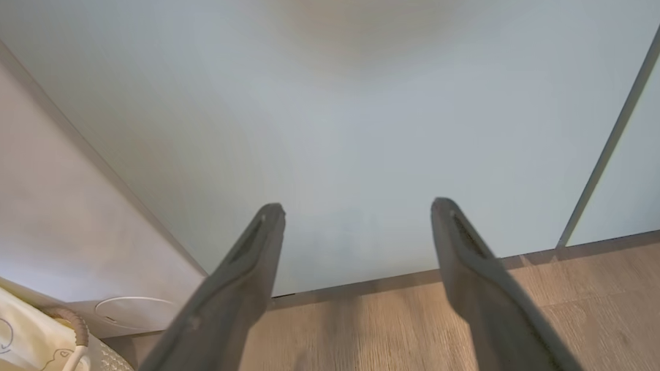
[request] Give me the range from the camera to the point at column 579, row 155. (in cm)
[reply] Approximately 30.2 cm.
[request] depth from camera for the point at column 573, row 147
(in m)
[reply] Estimated at 0.293 m.
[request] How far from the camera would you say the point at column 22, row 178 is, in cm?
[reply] I'd estimate 27.9 cm.
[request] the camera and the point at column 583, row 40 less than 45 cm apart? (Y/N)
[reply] Y.
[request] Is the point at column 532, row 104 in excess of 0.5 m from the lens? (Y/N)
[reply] N.
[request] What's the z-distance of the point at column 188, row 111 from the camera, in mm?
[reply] Somewhere near 240 mm.
